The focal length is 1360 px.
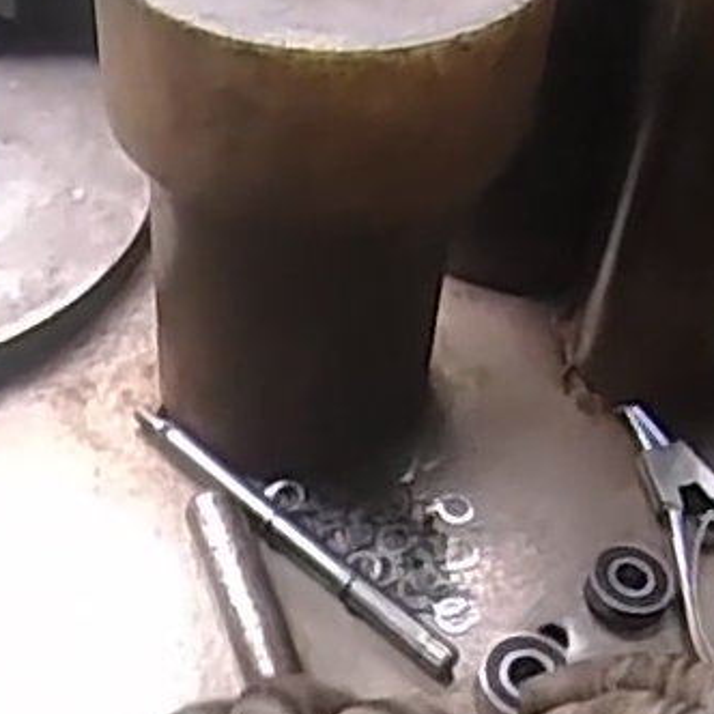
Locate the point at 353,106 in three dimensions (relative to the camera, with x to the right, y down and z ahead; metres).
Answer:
(-0.001, -0.072, 0.387)

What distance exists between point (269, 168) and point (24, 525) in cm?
19.9

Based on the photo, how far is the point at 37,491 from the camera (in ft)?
1.763

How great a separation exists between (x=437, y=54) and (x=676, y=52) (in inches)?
5.24

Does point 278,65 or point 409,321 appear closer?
point 278,65

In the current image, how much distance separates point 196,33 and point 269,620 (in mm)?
212

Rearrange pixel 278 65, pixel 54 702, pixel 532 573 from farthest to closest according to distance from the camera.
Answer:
pixel 532 573
pixel 54 702
pixel 278 65

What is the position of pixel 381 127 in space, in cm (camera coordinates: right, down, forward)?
(0.7, -6.7, 39.6)

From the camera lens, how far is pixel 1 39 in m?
0.705

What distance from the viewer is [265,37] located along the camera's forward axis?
378 millimetres

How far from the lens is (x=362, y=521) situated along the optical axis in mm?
532

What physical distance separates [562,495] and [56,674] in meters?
0.210

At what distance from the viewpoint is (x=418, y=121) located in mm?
399

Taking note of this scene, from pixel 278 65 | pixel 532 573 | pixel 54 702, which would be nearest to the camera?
pixel 278 65

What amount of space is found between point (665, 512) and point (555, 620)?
66 mm

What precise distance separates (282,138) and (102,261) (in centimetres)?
21.5

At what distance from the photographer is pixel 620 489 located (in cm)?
55.8

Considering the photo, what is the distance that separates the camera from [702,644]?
0.501m

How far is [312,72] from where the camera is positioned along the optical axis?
1.243 feet

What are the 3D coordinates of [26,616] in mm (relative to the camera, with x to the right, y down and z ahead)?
(-123, 97, 505)

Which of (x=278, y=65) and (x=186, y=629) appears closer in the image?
(x=278, y=65)

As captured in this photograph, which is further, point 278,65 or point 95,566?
point 95,566

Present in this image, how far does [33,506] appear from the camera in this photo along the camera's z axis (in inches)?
21.01
